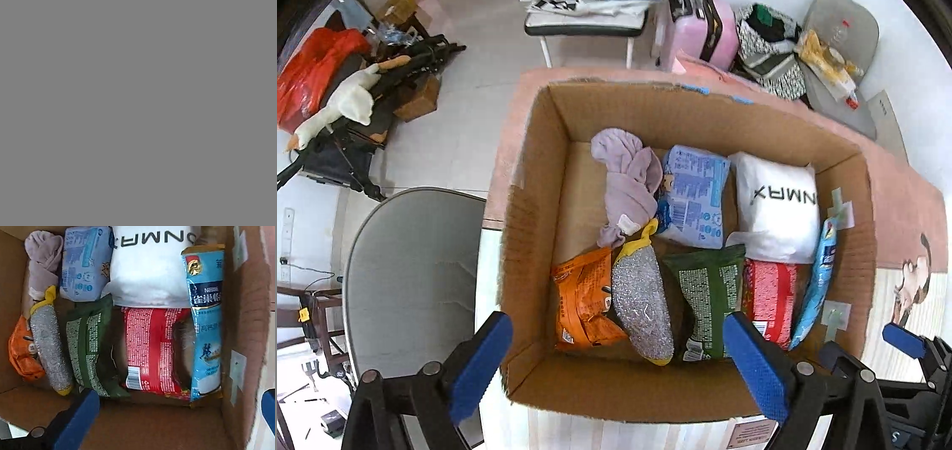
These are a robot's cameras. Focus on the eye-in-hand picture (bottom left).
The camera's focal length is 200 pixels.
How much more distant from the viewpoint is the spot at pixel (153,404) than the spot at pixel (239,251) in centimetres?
8.5
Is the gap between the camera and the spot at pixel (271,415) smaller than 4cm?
No
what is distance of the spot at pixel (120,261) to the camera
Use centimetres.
18.4
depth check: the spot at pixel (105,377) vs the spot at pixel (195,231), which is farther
spot at pixel (105,377)
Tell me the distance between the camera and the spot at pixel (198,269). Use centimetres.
15.0
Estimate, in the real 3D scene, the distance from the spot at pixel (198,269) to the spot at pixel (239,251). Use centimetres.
5.2
